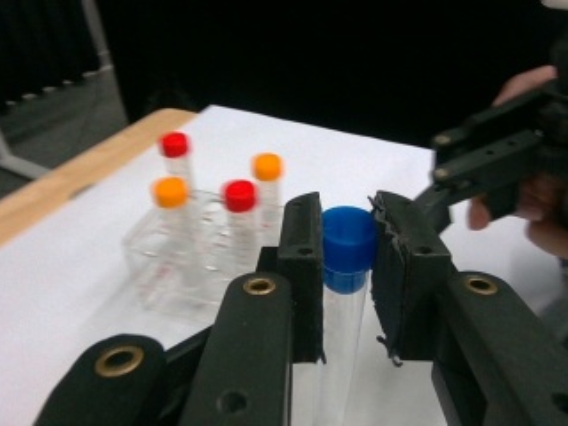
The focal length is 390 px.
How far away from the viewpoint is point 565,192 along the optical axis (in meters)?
0.182

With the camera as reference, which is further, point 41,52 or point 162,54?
point 41,52

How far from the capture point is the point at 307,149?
524 mm

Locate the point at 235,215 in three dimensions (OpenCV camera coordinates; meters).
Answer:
(-0.029, 0.002, 0.235)

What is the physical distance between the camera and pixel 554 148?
0.165 meters

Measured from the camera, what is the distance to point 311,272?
0.072m

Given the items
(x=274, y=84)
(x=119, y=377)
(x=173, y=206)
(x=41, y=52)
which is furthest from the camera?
(x=41, y=52)

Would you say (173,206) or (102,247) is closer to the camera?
(173,206)

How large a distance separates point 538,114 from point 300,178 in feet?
1.026

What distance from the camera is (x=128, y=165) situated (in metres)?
0.493

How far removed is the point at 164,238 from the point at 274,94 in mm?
988

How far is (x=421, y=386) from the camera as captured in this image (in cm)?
26.4

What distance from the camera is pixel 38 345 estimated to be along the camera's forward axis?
0.297 meters

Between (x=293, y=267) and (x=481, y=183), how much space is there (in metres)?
0.135

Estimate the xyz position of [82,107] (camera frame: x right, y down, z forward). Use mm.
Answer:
(-1072, -565, 2130)

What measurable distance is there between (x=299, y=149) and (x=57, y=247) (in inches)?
11.83

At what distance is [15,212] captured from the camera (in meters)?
0.454
